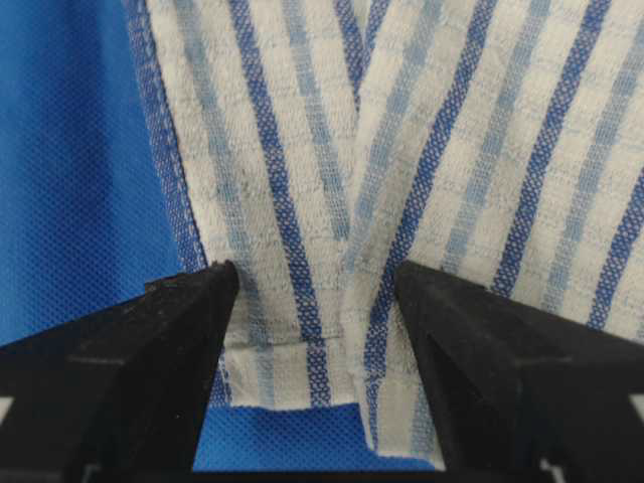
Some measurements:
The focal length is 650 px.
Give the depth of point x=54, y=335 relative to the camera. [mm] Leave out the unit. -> 101
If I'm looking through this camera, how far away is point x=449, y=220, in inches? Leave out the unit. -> 6.1
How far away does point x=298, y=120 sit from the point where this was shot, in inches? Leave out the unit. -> 6.3
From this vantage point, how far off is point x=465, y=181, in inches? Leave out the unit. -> 6.1
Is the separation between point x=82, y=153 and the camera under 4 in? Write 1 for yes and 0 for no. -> 0
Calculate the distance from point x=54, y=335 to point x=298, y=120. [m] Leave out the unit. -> 0.083
